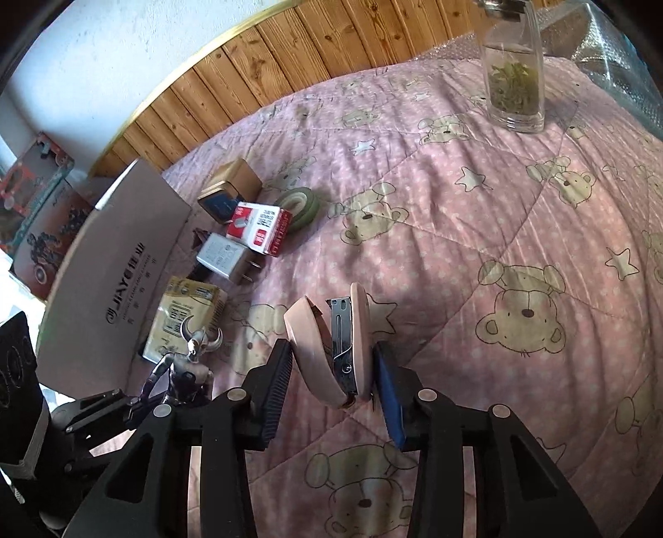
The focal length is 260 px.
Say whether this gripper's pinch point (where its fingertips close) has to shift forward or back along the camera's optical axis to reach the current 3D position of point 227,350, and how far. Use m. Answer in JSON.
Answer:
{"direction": "forward", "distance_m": 0.043}

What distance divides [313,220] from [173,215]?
0.229m

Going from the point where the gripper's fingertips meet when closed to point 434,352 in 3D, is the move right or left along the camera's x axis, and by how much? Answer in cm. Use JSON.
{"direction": "right", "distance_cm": 5.1}

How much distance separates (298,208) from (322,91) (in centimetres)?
36.0

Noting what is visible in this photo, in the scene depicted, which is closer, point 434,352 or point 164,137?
point 434,352

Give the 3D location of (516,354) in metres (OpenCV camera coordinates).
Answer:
(0.093, 0.037, 0.099)

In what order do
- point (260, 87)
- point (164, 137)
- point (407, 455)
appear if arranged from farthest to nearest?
point (164, 137) > point (260, 87) > point (407, 455)

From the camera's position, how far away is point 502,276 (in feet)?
0.398

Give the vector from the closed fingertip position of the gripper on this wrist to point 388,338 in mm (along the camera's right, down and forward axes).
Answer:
(29, -5, 4)

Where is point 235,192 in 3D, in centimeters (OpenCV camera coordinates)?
(-9.5, -8.8, 23.2)

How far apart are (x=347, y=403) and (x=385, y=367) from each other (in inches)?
1.06

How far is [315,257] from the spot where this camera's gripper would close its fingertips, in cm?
7.7

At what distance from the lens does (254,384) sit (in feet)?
0.279

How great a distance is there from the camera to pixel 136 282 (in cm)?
24.1

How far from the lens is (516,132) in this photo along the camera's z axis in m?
0.169

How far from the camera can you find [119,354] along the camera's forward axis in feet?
0.668

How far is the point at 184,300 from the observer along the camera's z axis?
17.4cm

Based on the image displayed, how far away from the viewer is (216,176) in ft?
0.788

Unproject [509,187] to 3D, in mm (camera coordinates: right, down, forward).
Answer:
(132, -69, 146)

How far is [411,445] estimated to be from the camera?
0.210 feet

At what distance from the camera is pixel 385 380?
0.093 metres

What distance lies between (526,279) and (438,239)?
62mm

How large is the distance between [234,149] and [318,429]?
1.514ft

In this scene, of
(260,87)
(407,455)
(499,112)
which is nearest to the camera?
(407,455)

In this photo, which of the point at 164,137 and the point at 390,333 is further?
the point at 164,137

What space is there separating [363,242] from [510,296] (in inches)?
4.02

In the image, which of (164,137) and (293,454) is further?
(164,137)
